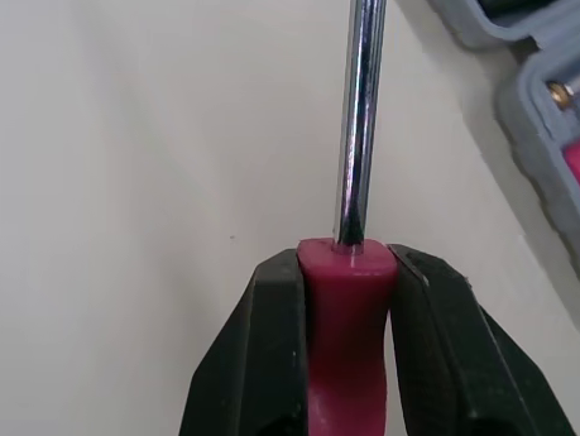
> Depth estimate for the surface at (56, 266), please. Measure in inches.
6.6 in
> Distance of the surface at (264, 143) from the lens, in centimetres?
18.3 cm
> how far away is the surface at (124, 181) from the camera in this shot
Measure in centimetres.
17.3 cm
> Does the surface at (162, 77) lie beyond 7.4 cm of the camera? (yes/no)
Yes
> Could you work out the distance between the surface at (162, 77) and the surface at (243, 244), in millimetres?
67 mm
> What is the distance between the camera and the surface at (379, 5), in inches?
3.2 in
